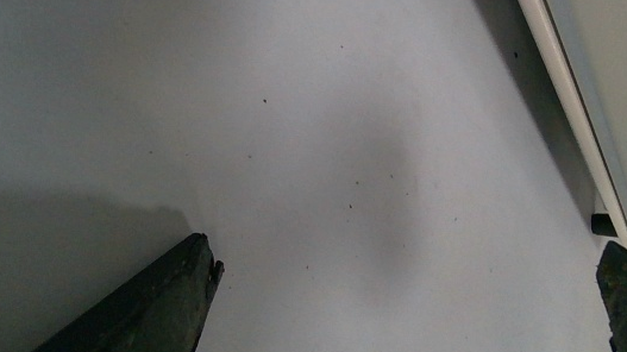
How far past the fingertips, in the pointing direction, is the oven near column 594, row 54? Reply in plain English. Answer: Counting only the direction the gripper points, the oven near column 594, row 54 is ahead of the jaw tips by 11.1 centimetres.
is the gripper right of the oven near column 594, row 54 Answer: no
